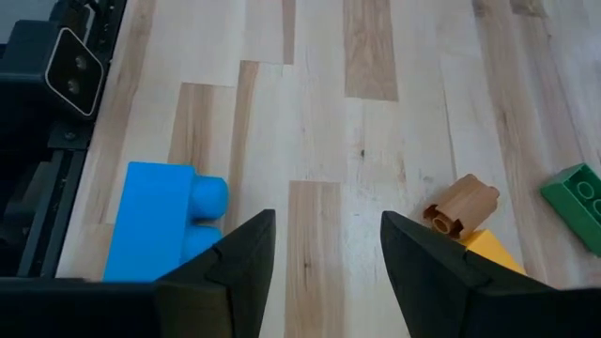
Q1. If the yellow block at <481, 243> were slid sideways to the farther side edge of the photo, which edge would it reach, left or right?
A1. Left.

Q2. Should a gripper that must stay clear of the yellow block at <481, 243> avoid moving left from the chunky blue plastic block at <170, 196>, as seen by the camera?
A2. No.

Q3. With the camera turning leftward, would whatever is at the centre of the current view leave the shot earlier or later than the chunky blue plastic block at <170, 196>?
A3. Earlier.

